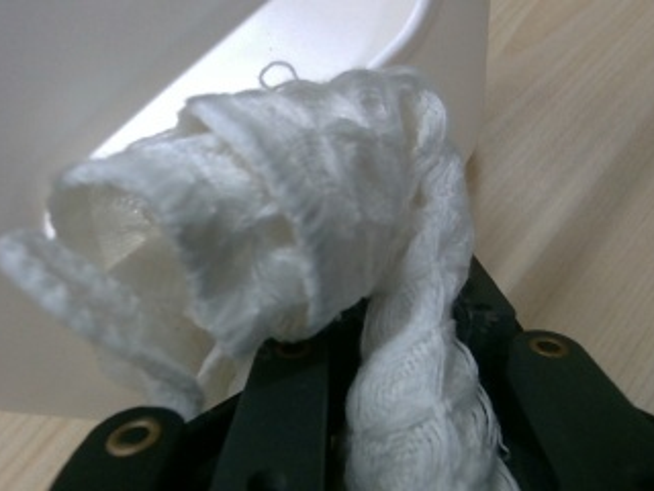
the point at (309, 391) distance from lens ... 0.064 metres
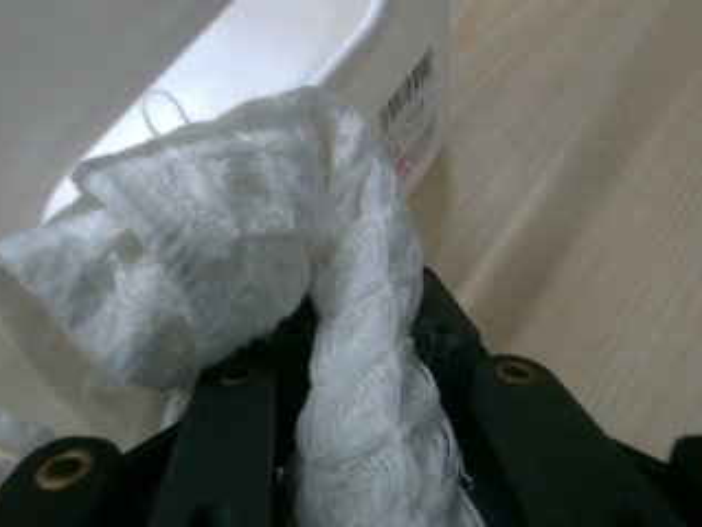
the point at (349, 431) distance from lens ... 0.064 metres
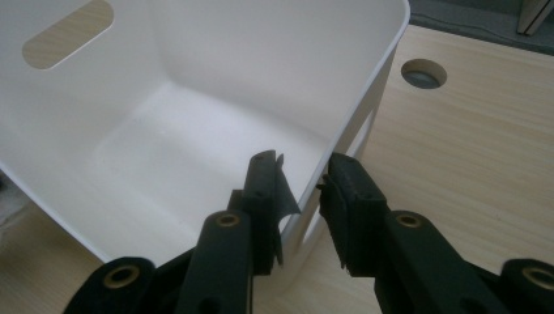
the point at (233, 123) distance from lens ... 0.289 metres
